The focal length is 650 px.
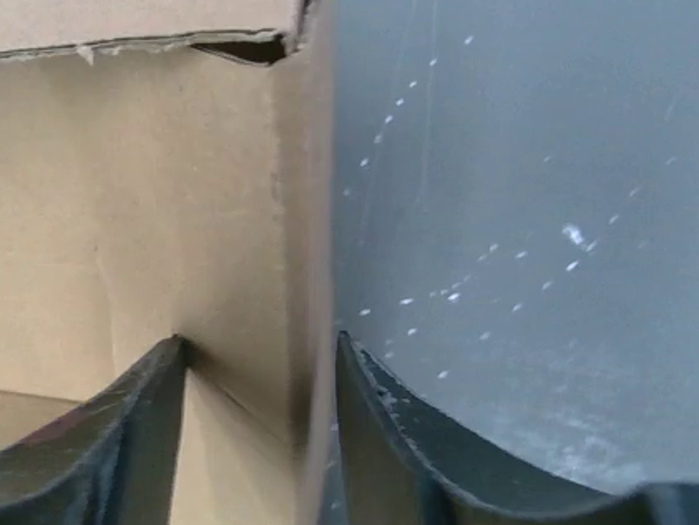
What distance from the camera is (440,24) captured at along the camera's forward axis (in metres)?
0.264

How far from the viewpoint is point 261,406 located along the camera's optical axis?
149 millimetres

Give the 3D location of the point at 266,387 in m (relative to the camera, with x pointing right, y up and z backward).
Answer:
(-0.019, -0.028, -0.144)

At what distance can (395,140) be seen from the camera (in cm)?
25.9

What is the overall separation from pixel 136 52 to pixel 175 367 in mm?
59

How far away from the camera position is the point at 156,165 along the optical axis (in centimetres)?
12.0

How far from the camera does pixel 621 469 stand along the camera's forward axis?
23.4cm

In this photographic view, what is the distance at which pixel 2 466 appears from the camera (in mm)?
74

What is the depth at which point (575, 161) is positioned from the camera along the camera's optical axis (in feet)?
0.824

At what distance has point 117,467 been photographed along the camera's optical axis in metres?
0.080

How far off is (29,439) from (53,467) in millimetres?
15

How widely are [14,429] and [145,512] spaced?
6.75 inches

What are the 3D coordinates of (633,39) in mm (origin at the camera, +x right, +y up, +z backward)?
(106, 84, -256)

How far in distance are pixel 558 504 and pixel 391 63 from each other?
222mm

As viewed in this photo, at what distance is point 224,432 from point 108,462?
0.284 ft

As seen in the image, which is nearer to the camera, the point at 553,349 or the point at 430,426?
the point at 430,426

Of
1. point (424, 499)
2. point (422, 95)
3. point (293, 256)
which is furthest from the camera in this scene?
point (422, 95)

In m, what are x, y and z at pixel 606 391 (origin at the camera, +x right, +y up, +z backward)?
(0.089, -0.045, -0.238)

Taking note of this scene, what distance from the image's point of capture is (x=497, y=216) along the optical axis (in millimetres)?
251

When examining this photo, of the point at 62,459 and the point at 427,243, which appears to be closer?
the point at 62,459

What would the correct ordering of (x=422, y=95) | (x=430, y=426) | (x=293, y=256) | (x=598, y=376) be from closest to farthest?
(x=430, y=426), (x=293, y=256), (x=598, y=376), (x=422, y=95)

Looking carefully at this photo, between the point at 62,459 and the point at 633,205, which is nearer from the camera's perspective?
the point at 62,459

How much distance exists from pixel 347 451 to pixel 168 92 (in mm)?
73
